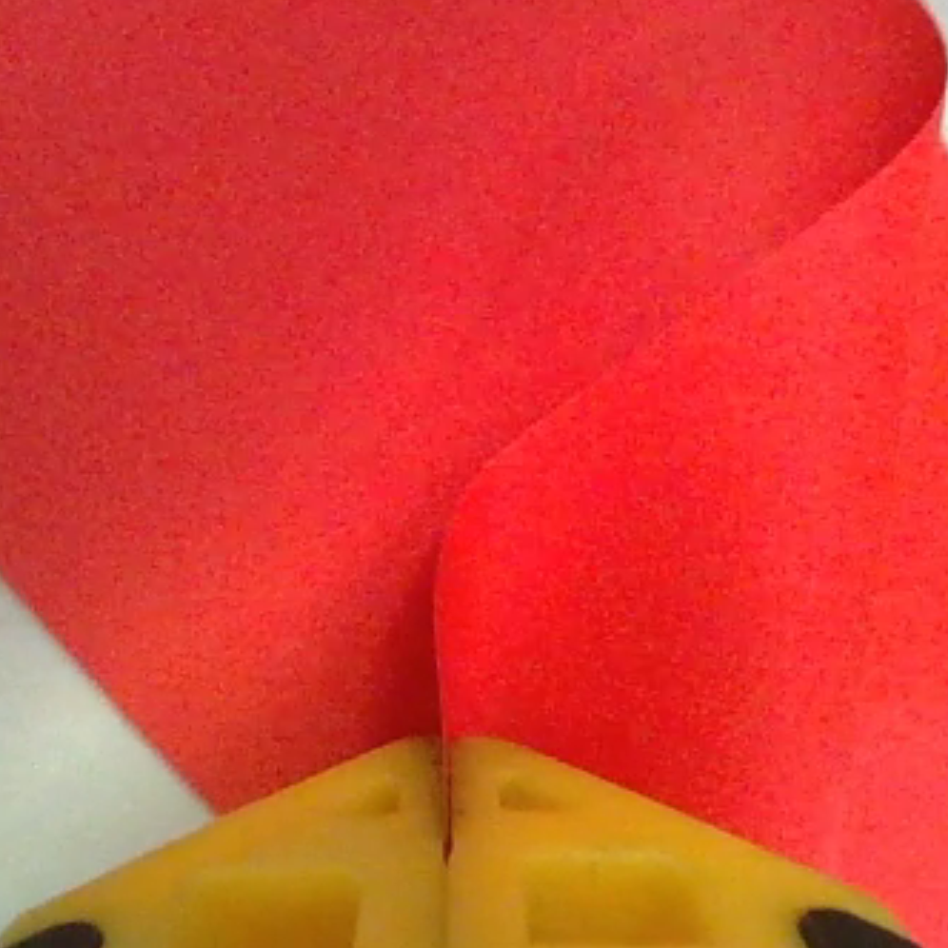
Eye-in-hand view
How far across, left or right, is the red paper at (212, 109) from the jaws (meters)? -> Estimate: 0.020 meters to the left.
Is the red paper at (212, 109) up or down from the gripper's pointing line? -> Move the gripper up.
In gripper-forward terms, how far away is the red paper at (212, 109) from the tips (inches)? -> 1.1 inches.
